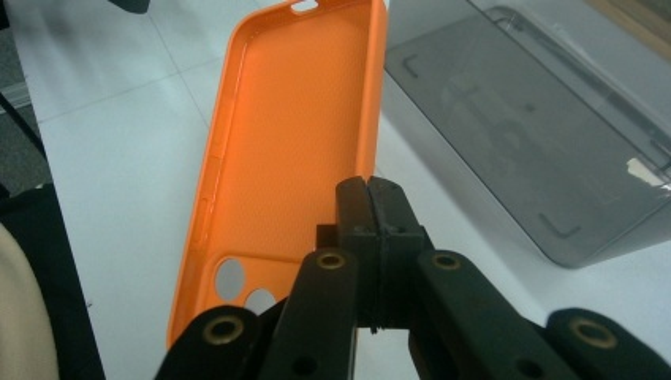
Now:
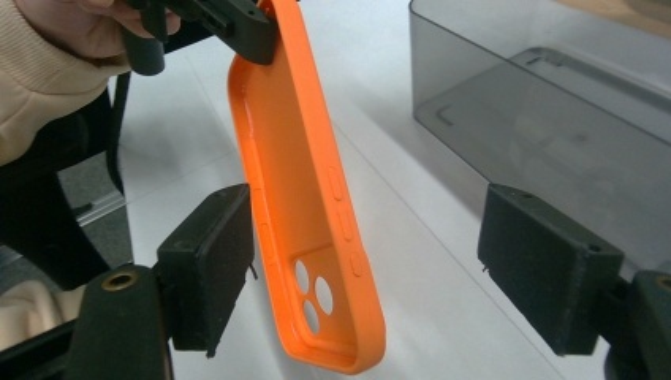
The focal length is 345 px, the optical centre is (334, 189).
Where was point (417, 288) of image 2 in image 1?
hidden
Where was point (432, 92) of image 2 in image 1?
[405, 40]
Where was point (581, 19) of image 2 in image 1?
out of view
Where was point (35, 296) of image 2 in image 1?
out of view
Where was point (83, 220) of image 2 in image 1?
out of view
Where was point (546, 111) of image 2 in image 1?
[520, 86]
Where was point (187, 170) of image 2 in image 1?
[115, 85]
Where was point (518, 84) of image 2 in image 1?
[499, 53]
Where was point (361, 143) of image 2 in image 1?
hidden
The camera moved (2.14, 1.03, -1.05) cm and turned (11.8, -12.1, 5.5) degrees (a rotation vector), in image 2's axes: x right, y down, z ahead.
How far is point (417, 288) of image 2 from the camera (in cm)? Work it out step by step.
Match in image 1: hidden, so can't triangulate
Estimated depth ≈ 21.7 cm
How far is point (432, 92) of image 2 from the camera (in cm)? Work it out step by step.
Match in image 1: (405, 40)
Lens distortion: small
Corrected for the turn = (405, 40) rotated by (-11.8, 12.1, -5.5) degrees = (466, 103)
Parallax in x = 466 − 432 = 34 px
Pixels from centre = 466 − 334 = 132 px
Depth = (focal length × move right − pixels from centre × move ahead) / parallax = (345 × 2.14 − 132 × (-1.05)) / 34 = (738.3 − (-138.6)) / 34 = 876.9 / 34 = 25.8 cm
